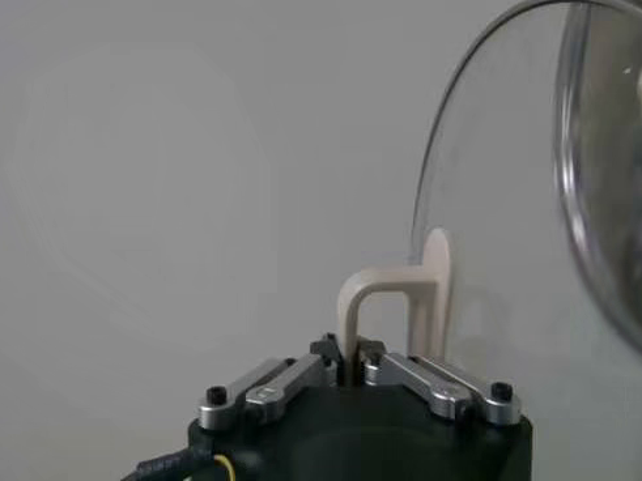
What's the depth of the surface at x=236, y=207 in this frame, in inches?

20.5 inches

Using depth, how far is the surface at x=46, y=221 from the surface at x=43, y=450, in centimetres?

33.7 centimetres

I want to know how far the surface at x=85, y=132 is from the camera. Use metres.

0.527 metres

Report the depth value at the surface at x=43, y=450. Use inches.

24.1 inches

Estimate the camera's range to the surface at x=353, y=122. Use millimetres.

490 millimetres

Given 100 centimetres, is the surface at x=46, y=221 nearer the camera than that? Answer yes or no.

Yes

